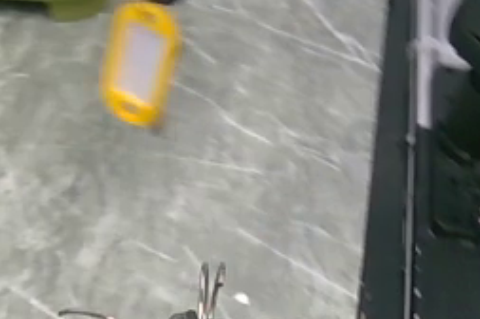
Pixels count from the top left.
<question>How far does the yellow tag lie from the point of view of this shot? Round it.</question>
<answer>9in.</answer>
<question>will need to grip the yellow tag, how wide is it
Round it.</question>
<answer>1in.</answer>
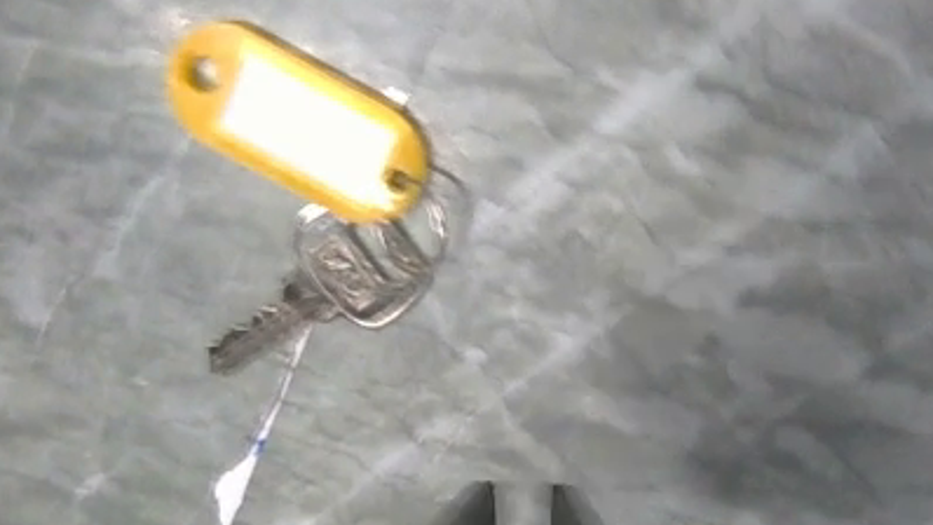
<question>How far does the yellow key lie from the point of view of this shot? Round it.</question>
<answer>6in.</answer>
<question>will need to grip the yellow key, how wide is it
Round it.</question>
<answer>1in.</answer>
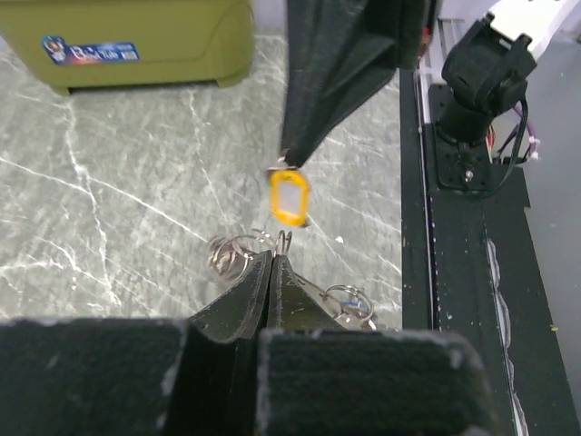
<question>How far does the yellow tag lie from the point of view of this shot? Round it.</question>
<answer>8in.</answer>
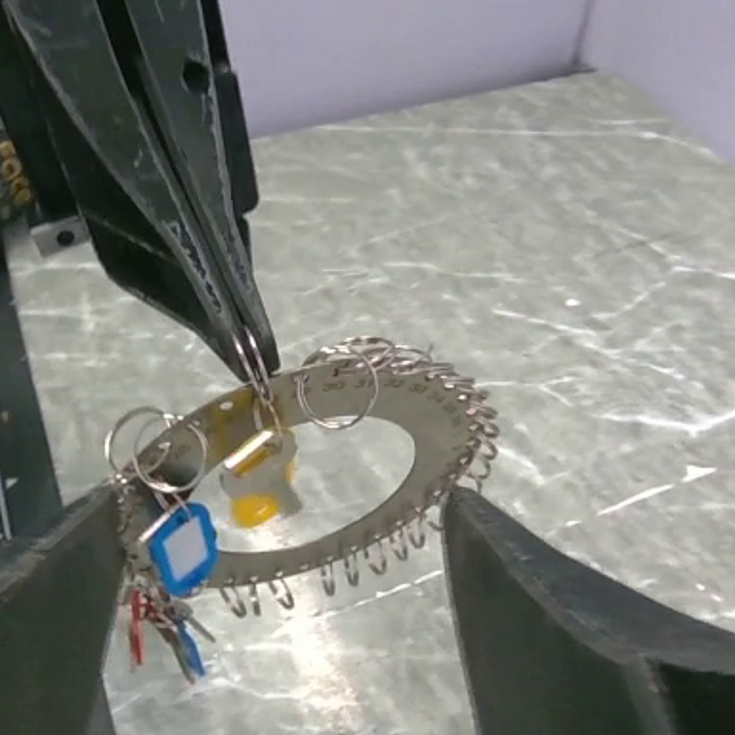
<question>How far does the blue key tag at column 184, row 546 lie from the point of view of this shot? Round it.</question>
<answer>8in.</answer>
